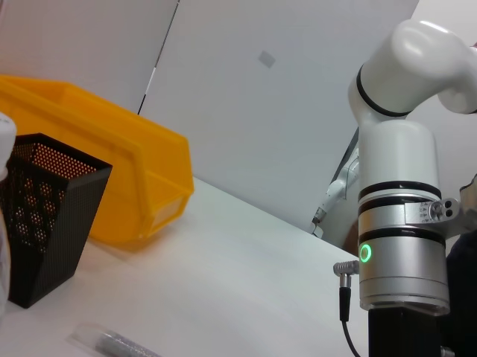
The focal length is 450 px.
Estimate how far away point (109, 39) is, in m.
0.713
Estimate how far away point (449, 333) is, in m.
1.214
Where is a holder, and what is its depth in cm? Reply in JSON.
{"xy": [40, 215], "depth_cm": 32.7}
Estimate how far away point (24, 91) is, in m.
0.463
